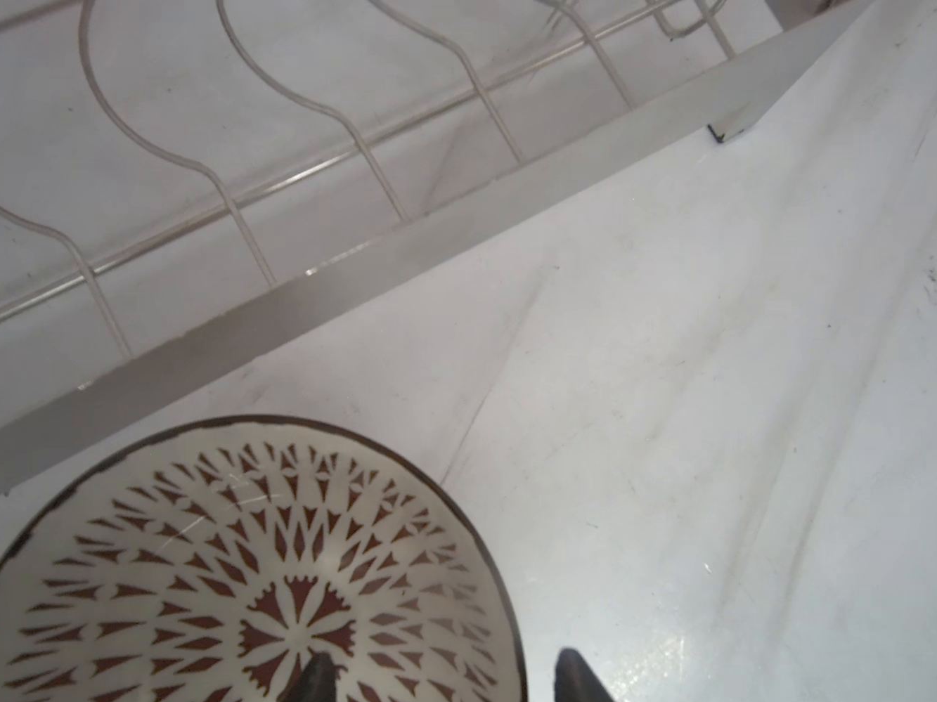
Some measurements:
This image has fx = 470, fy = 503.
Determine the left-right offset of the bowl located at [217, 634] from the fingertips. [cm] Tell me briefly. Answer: Estimate: 6.5 cm to the left.
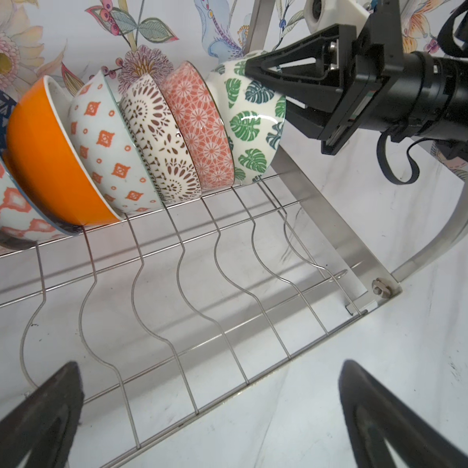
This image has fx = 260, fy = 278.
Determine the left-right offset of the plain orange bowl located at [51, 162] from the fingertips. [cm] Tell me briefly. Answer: Estimate: 10.2 cm to the left.
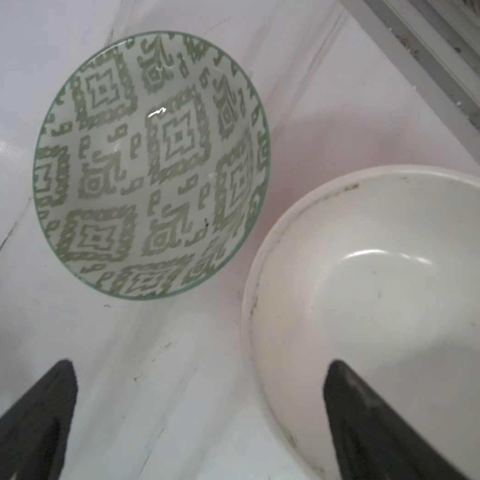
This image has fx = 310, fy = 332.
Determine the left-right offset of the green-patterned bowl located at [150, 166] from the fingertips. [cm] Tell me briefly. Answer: Estimate: 3.2 cm to the left.
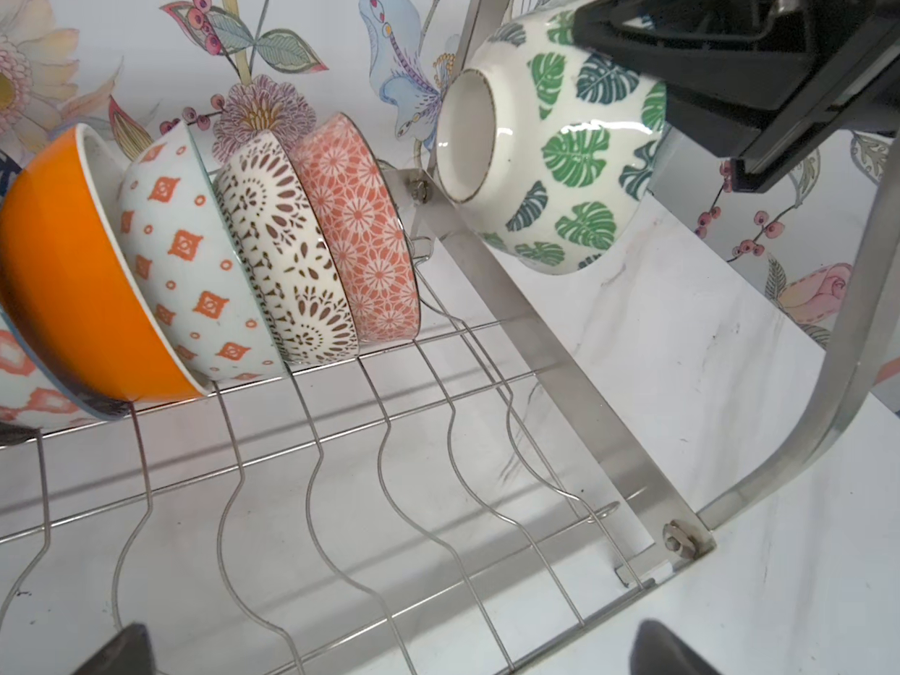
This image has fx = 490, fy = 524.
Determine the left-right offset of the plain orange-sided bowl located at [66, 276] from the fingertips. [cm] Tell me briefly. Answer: Estimate: 11.2 cm to the left.
